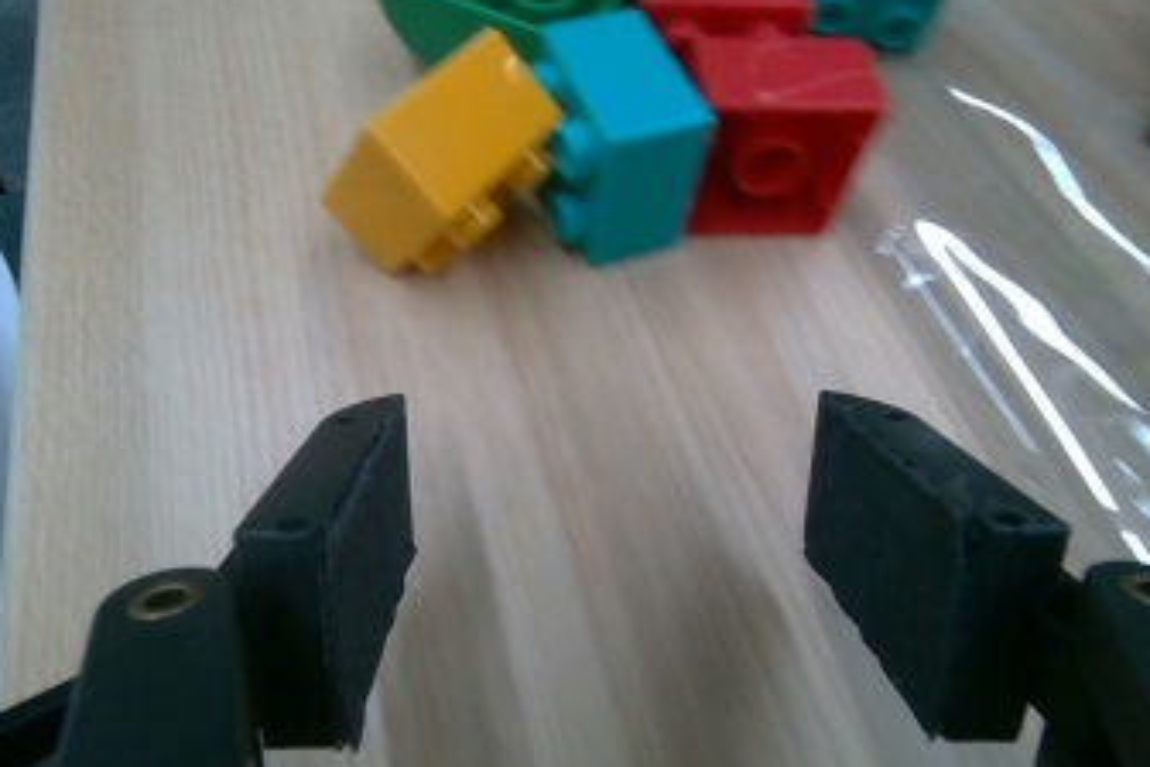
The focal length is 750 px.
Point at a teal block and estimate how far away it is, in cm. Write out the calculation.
Pixel: (631, 142)
Edges: (553, 140), (710, 131)
Span in pixels = √((710 − 553)² + (140 − 131)²) = 157 px
True span ≈ 2.6 cm
Distance = focal length × true span ÷ span in pixels = 750 × 2.6 ÷ 157 = 12.4 cm
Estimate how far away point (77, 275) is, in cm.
14.1
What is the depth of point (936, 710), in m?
0.072
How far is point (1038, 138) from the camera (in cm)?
16.7
